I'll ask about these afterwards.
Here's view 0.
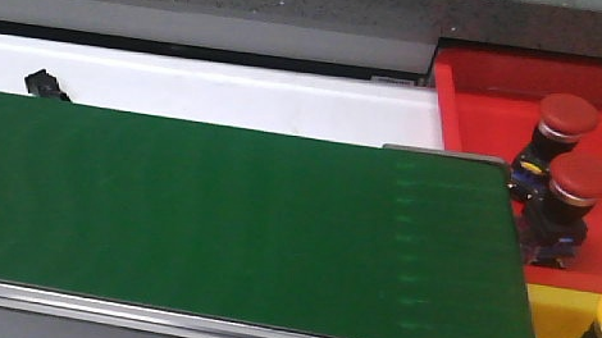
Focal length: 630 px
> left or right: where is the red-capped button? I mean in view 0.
right
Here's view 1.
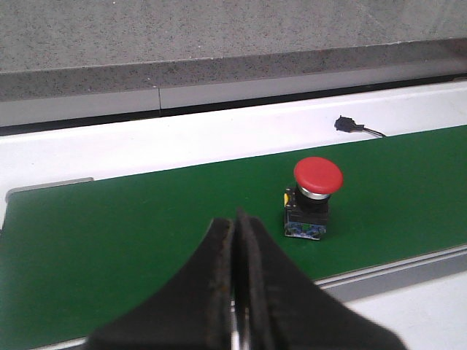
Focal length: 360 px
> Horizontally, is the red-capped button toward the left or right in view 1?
right
